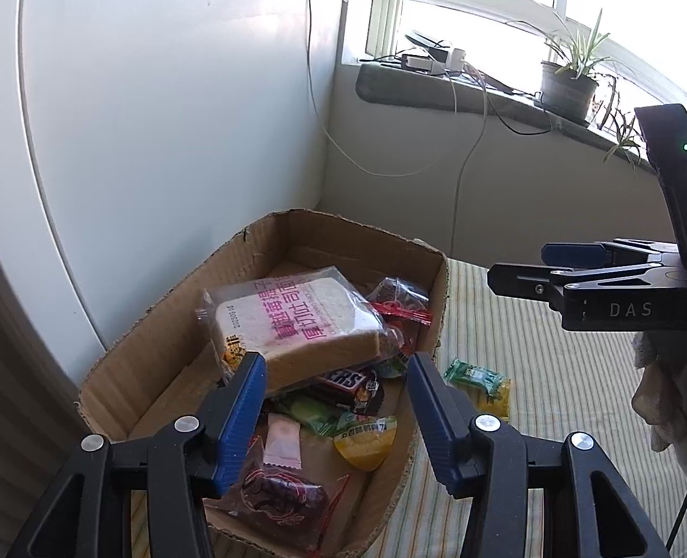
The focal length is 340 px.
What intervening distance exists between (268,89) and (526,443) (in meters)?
0.405

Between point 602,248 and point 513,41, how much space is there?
132.3 cm

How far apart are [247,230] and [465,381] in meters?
0.220

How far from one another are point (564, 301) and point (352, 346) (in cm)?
13.2

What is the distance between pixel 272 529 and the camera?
5.26 inches

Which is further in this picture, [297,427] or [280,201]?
[280,201]

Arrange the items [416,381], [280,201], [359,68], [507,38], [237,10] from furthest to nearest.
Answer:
[507,38] → [359,68] → [280,201] → [237,10] → [416,381]

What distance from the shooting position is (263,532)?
135 mm

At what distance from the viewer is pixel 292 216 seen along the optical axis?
0.316 metres

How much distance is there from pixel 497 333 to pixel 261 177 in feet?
1.075

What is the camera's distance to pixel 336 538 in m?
0.146

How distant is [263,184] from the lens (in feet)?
1.363

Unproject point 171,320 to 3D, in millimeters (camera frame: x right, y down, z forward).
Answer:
(-117, 29, 206)

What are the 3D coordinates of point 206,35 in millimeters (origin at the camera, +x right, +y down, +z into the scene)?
(-110, -195, 200)

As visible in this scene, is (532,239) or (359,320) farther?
(532,239)

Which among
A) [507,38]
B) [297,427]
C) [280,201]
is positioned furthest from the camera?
[507,38]

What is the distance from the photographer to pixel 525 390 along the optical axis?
0.818ft

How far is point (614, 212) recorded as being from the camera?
1.907 feet

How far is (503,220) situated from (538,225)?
0.086 m

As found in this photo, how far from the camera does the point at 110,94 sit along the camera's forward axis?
138mm

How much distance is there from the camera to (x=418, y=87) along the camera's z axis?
22.25 inches

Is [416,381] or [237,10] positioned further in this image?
[237,10]

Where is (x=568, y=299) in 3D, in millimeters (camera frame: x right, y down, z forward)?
(95, 9, 119)
